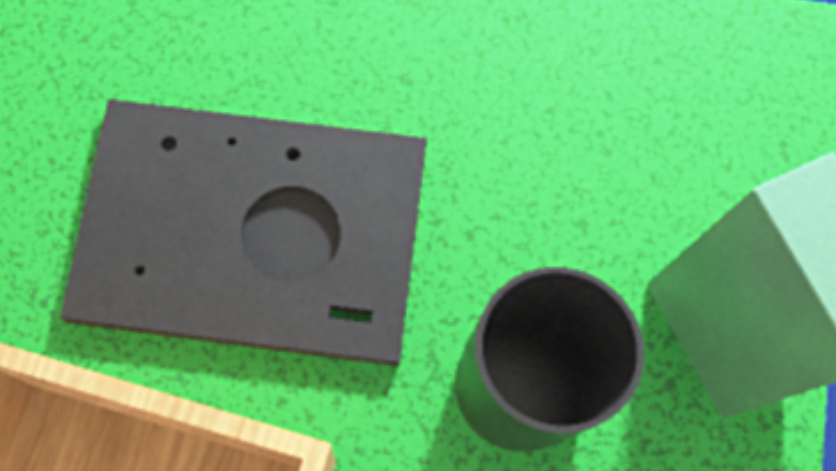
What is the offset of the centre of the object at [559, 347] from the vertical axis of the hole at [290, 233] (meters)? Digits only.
0.143
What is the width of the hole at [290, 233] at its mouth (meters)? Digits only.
0.053
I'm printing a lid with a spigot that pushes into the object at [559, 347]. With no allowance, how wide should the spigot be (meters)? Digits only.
0.064
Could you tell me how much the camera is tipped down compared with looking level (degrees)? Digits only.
73
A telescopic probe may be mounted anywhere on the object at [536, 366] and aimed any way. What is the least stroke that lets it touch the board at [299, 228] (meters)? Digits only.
0.029
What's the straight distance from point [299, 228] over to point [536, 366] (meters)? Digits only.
0.144
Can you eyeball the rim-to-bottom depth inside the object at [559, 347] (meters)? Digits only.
0.104
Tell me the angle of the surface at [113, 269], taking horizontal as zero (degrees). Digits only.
0
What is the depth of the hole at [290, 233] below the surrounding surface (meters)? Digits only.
0.009
